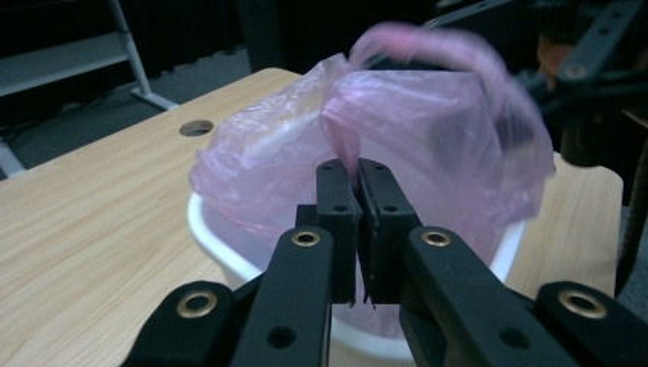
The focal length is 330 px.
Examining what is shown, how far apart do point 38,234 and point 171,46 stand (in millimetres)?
2301

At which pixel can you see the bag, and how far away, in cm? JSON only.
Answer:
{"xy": [396, 130], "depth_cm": 10.6}

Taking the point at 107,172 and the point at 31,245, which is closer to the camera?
the point at 31,245

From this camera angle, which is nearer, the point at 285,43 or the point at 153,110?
the point at 285,43

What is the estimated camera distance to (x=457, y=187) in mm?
117

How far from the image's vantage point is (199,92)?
2107mm

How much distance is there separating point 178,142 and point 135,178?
3.30 inches

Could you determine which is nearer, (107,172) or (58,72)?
(107,172)

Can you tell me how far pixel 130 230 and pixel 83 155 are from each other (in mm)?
182

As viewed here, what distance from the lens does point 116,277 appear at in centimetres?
29.3

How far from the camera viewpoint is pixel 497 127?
10.6 centimetres

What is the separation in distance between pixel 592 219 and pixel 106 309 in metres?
0.478

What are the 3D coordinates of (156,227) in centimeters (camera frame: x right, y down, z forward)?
(-17.3, 4.5, 34.0)

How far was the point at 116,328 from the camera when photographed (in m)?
0.257

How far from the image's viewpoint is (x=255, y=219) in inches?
5.68

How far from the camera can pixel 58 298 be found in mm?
277

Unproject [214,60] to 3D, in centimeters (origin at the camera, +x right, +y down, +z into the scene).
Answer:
(-84.6, -95.4, 255.5)

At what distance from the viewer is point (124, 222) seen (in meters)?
0.345
